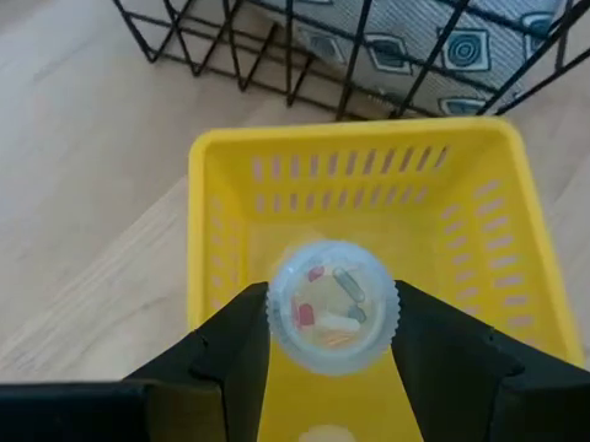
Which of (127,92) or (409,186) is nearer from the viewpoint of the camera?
(409,186)

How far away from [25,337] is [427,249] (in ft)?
0.560

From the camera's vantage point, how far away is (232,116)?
19.2 cm

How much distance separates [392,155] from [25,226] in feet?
0.518

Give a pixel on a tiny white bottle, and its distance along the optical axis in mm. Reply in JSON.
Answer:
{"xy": [333, 301], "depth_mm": 97}

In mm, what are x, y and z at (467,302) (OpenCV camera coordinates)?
(68, 32, 157)

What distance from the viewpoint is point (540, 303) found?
0.120 metres

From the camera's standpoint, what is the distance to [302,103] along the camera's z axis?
0.641ft

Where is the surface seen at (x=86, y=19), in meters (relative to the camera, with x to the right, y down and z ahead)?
(-0.110, -0.107, 0.208)

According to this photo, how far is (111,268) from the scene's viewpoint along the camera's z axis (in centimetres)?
16.8

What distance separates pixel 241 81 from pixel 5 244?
12.9 cm

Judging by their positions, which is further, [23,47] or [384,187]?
[23,47]

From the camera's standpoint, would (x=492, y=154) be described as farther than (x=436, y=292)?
No

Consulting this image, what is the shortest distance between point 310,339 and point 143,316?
0.095 meters

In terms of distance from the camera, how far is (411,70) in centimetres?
15.1

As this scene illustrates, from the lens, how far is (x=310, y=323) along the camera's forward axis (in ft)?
0.313

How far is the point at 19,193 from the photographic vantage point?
0.177 metres

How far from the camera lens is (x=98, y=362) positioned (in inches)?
6.12
